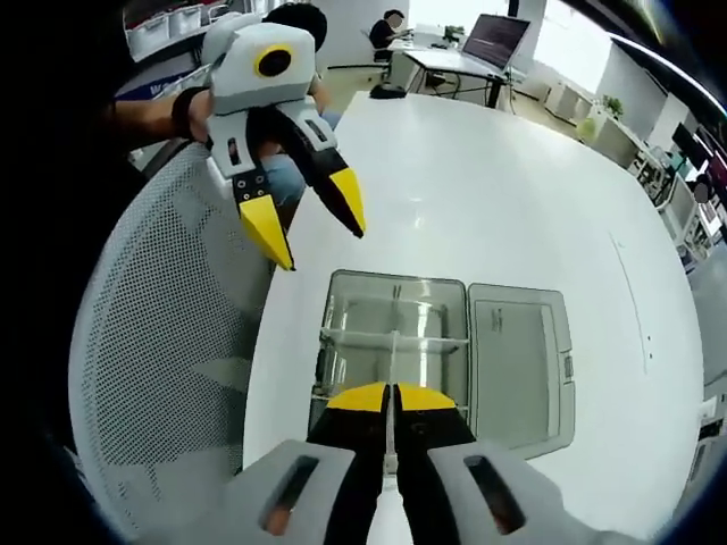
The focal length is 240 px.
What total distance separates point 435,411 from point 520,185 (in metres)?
0.413

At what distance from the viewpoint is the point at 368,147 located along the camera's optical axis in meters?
0.380

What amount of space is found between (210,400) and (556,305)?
0.375m

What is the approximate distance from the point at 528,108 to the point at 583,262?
4.182 m

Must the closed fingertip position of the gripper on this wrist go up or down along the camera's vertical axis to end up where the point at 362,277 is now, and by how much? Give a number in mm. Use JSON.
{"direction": "up", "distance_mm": 55}

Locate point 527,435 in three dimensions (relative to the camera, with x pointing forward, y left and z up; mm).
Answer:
(148, -127, -139)

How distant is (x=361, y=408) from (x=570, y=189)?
0.559 meters

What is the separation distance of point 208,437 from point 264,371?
113mm

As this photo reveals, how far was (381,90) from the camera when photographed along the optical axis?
49.9cm

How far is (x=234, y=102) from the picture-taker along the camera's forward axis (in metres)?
0.109

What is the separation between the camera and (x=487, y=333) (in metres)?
0.193

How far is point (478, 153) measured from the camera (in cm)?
39.1

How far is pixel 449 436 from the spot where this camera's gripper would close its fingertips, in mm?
66

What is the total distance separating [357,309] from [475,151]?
0.378 meters

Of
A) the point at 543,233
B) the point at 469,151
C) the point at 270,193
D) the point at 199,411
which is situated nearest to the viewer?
the point at 270,193

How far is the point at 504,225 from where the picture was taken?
303 millimetres

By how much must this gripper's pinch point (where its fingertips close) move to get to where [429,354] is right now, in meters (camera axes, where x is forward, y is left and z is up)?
(0.089, -0.034, -0.018)

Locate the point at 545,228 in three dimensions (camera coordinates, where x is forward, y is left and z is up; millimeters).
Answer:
(307, -254, 76)

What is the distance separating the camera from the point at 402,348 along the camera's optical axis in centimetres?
21.6

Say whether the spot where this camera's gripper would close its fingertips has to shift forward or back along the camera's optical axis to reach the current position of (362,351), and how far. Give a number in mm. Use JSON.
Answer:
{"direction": "forward", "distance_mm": 90}

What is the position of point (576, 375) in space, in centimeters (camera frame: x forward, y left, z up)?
(20.2, -23.4, -11.8)

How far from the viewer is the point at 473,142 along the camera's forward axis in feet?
1.352

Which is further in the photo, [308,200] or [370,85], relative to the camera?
[370,85]

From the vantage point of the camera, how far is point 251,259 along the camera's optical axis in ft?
0.821

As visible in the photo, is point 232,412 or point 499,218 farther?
point 499,218

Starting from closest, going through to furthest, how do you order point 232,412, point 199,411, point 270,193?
1. point 270,193
2. point 199,411
3. point 232,412

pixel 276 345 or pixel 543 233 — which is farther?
pixel 543 233
